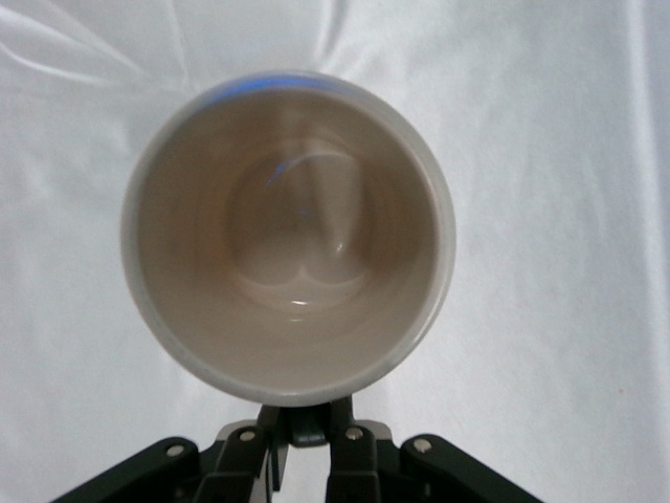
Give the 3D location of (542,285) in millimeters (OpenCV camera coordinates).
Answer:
(146, 23, 286)

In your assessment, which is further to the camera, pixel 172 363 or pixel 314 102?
pixel 172 363

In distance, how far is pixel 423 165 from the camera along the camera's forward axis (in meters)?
0.13

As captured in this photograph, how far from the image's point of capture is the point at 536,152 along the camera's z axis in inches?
10.94

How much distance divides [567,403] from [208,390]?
10.25 inches

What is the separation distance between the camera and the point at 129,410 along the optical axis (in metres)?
0.29

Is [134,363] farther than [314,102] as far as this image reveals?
Yes

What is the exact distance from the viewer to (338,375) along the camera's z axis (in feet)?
0.41

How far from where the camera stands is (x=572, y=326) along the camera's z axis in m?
0.29

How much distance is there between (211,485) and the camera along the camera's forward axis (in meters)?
0.09

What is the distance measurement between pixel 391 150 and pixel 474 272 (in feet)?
0.56

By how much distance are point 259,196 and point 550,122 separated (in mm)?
209

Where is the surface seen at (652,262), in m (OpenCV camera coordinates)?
(0.224, 0.007, 0.285)

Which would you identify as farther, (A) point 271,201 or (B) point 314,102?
(A) point 271,201

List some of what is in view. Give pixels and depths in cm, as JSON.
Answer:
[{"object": "mug", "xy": [288, 236], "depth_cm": 20.2}, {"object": "handle", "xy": [314, 428], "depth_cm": 14.4}]

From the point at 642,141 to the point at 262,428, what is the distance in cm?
30.9

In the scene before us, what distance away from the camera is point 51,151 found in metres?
0.27

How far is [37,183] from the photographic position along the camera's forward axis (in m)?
0.27
